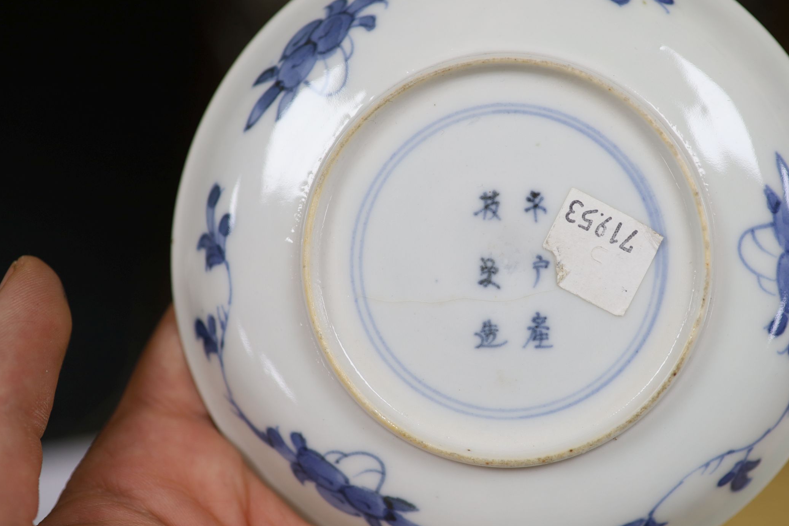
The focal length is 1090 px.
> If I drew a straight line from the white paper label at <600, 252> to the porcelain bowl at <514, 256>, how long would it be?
around 1.7 centimetres
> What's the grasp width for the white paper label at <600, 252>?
around 2.0 centimetres
